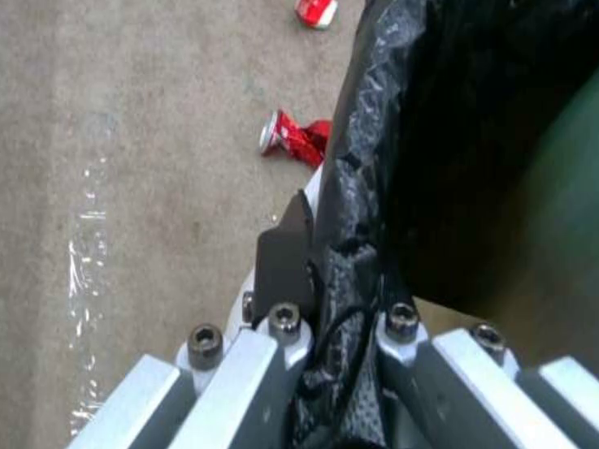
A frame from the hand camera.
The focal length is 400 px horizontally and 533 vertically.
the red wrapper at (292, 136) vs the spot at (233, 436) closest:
spot at (233, 436)
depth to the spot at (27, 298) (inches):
18.2
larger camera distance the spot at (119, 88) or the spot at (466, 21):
spot at (119, 88)
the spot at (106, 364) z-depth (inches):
17.8
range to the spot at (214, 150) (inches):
23.9
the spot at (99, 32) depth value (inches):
25.7
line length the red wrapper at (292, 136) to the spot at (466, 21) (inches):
17.8
